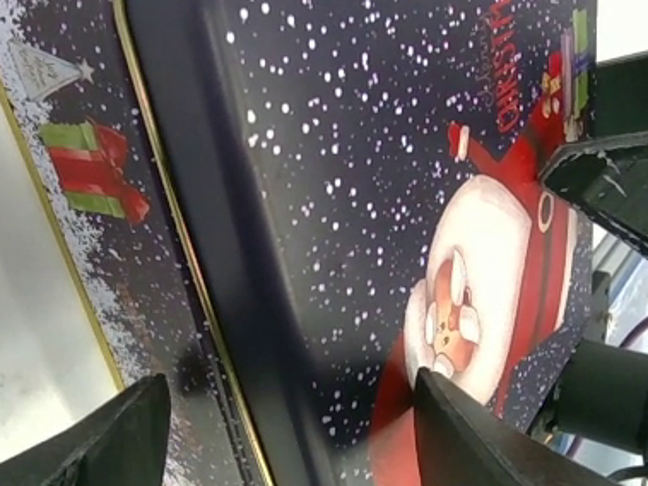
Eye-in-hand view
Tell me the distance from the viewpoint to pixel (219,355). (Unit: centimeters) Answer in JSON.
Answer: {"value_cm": 12.4}
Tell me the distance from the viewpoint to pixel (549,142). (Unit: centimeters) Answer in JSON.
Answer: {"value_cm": 20.0}
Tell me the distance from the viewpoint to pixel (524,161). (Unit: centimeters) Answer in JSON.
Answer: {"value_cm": 18.6}
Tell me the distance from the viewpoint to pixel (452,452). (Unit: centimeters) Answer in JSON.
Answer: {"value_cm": 11.1}
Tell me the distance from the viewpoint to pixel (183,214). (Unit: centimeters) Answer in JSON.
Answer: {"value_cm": 11.2}
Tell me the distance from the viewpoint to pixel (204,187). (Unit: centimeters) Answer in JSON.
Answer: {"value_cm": 10.6}
